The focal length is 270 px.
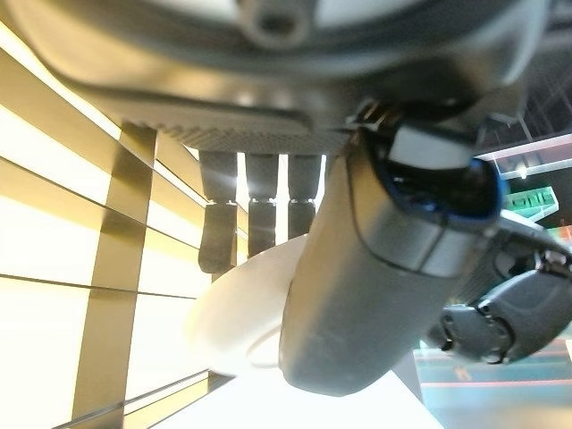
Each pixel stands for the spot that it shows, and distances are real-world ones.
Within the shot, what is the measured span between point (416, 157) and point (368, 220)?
17 millimetres

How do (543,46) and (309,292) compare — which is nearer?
(543,46)

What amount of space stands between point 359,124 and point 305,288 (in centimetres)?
4.7

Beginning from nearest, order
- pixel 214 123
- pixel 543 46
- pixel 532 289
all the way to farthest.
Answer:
1. pixel 543 46
2. pixel 214 123
3. pixel 532 289

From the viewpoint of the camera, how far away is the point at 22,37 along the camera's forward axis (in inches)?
1.66

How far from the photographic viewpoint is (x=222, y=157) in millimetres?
106

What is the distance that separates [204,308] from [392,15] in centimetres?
10.9

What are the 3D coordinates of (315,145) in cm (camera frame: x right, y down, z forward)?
(0.5, -2.3, 7.9)

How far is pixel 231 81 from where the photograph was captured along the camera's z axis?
0.176 feet

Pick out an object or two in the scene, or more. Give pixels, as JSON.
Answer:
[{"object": "white plate", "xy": [242, 322]}]

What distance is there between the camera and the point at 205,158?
106 millimetres

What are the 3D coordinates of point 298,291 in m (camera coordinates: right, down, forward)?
(0.000, 0.021, 0.085)

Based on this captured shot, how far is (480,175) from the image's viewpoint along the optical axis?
60mm

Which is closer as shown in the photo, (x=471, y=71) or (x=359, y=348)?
(x=471, y=71)

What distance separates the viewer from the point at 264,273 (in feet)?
0.35

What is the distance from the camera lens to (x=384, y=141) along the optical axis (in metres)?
0.06

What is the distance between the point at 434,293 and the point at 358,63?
5.1cm

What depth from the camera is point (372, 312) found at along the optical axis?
0.07m
